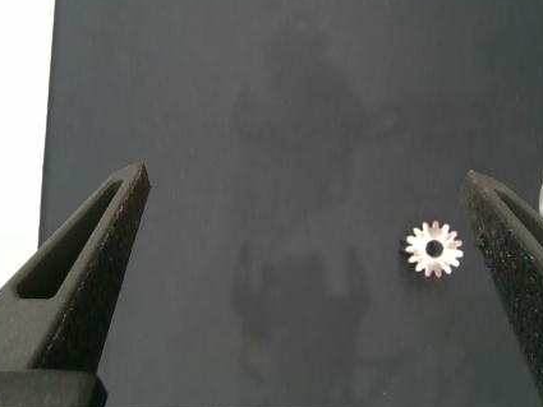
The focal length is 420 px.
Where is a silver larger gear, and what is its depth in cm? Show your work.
Pixel: (433, 245)
Opposite edges: (414, 229), (451, 266)
Apparent size = sqrt((451 - 414)^2 + (266 - 229)^2) = 52 px
True size: about 4.7 cm
Depth = focal length * true size / apparent size = 420 * 4.7 / 52 = 38.0 cm
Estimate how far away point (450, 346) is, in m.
0.390
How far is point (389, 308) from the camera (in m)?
0.399
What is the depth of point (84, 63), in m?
0.453
